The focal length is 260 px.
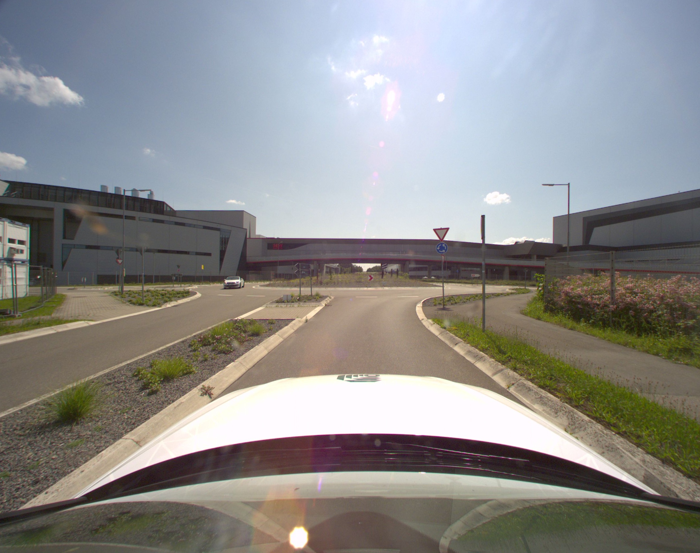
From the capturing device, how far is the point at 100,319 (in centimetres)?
929

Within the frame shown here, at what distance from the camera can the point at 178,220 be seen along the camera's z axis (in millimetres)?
56240

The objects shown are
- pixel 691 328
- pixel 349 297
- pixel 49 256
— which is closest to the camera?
pixel 691 328

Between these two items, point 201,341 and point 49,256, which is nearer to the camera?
point 201,341

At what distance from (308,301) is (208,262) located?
5666cm

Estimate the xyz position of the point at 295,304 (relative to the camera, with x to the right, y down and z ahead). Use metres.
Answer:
(-2.95, 1.46, 12.92)

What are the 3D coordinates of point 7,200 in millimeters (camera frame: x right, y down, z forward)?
(-57199, -12056, 43098)

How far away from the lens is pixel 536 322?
8.09 metres

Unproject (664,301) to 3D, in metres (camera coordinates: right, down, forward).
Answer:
(7.06, 0.60, 5.97)

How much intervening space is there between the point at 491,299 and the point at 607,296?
26.3 ft

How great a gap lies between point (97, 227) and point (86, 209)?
3.19 m

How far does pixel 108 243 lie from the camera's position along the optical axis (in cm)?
4901

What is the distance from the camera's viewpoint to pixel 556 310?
26.7 ft

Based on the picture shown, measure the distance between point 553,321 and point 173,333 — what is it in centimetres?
1110

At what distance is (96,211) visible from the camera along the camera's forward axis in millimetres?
48043

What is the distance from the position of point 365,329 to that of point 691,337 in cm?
688

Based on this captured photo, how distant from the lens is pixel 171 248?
182 feet

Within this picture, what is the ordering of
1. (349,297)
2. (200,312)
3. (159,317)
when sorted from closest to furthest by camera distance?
(159,317) < (200,312) < (349,297)

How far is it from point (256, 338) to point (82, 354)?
3.35 metres

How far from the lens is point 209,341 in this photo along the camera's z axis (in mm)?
5607

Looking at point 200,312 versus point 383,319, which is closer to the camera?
point 383,319

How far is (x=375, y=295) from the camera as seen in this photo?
19067 mm

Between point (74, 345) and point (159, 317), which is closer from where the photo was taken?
point (74, 345)
